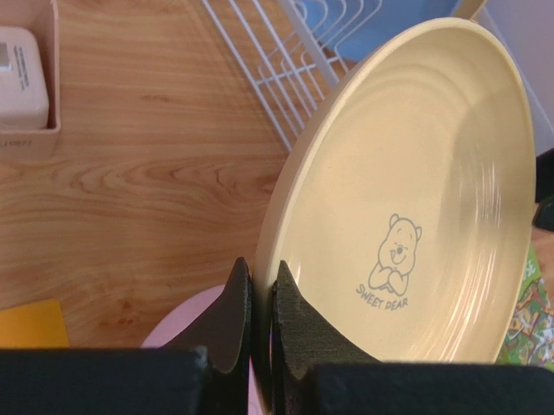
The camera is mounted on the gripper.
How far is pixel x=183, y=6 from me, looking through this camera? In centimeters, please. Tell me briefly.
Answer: Pixel x=183, y=6 has a depth from the camera of 40.4 cm.
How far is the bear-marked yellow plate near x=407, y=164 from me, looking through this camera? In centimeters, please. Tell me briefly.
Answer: The bear-marked yellow plate near x=407, y=164 has a depth from the camera of 18.7 cm.
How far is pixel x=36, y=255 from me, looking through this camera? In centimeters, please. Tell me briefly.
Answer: Pixel x=36, y=255 has a depth from the camera of 27.2 cm.
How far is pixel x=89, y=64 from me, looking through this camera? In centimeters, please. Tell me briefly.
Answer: Pixel x=89, y=64 has a depth from the camera of 33.3 cm.
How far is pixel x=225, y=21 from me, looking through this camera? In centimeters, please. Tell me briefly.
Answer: Pixel x=225, y=21 has a depth from the camera of 42.8 cm.
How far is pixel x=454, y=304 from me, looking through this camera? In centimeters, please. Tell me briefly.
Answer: Pixel x=454, y=304 has a depth from the camera of 22.2 cm.
